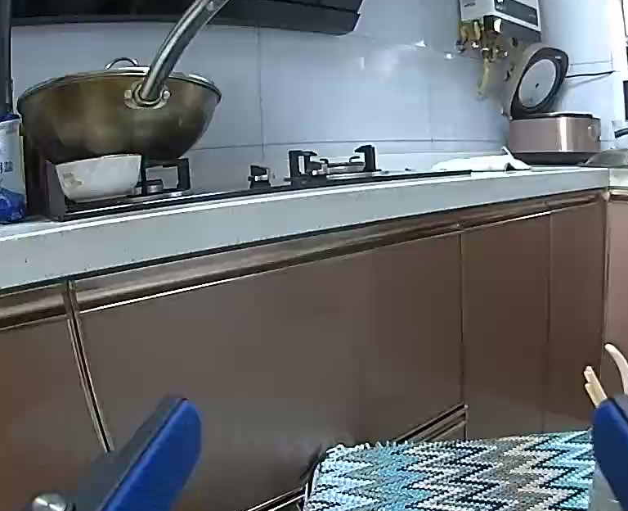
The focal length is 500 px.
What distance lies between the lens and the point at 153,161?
2.433 ft

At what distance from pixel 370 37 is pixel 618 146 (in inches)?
30.42

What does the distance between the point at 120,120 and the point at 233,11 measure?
56.1 centimetres

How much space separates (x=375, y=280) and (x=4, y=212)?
550mm

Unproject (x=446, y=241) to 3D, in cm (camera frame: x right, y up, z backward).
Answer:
(20.0, 2.1, -74.6)

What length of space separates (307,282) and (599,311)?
919 millimetres

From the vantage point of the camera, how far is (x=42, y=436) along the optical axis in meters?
0.432

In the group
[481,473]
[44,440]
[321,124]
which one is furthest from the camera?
[321,124]

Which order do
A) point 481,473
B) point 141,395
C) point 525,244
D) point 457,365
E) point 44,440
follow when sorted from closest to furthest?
point 44,440
point 141,395
point 481,473
point 457,365
point 525,244

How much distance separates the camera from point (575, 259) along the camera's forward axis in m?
1.018

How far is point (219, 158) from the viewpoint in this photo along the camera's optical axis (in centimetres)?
113.5

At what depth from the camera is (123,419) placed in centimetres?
48.5

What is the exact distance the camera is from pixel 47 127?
0.616 m

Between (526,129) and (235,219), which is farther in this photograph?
(526,129)

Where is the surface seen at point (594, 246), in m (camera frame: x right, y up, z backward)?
(0.669, 0.023, -1.074)

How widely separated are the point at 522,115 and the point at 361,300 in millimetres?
1300

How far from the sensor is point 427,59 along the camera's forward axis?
1.473m

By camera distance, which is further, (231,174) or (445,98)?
(445,98)

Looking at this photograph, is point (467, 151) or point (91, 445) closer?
point (91, 445)

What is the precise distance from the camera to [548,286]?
954mm

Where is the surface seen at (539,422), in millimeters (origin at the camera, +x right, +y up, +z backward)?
(498, -381, -1007)

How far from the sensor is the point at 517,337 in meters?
0.903

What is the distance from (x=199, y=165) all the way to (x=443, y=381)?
0.703 meters
